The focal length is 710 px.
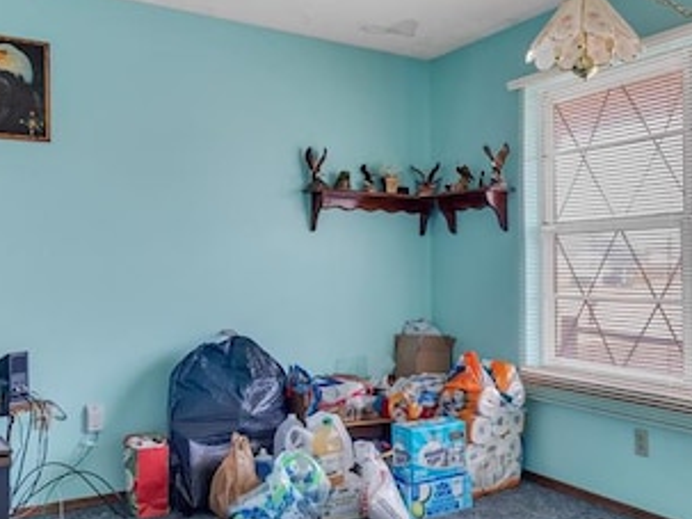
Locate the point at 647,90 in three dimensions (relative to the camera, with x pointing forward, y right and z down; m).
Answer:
(3.30, 1.43, -0.79)

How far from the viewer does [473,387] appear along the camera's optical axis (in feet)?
11.8

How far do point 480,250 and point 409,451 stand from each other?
1.40m

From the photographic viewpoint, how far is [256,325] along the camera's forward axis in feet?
13.1

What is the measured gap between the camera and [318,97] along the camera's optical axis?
13.8 feet

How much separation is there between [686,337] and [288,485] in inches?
73.8

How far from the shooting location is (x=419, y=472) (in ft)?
10.8

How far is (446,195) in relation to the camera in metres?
4.26

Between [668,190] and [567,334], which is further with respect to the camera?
[567,334]

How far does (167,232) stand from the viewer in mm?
3737

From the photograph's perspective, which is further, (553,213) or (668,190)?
(553,213)

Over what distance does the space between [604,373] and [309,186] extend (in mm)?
1910

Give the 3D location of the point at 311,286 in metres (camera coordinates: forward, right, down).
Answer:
(4.16, -0.19, 0.17)

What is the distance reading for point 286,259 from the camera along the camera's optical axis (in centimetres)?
409

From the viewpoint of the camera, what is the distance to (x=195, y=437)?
11.2 ft

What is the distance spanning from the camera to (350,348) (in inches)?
168

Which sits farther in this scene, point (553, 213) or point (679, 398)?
point (553, 213)

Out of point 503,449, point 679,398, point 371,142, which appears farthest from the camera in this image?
point 371,142

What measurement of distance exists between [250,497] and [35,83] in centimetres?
214

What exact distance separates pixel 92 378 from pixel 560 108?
9.10 feet

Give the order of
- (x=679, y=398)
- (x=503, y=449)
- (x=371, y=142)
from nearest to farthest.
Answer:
1. (x=679, y=398)
2. (x=503, y=449)
3. (x=371, y=142)

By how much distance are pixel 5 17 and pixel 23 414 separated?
6.00 feet

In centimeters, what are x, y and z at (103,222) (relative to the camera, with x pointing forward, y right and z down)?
(357, -118, -17)
